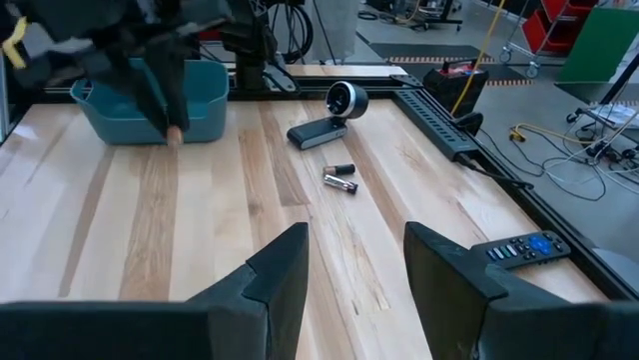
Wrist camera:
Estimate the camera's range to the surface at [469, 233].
Roughly 44.0 centimetres from the viewpoint.

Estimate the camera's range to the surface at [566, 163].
Roughly 234.1 centimetres from the viewpoint.

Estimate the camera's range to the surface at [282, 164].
Roughly 49.9 centimetres from the viewpoint.

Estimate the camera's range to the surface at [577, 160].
Roughly 238.3 centimetres from the viewpoint.

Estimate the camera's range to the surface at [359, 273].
Roughly 37.0 centimetres from the viewpoint.

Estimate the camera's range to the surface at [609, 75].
Roughly 344.1 centimetres from the viewpoint.

